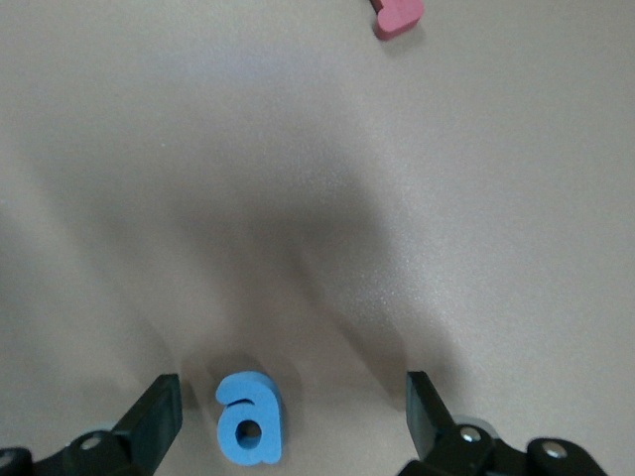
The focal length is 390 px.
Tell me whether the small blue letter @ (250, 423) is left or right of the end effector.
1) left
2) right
1
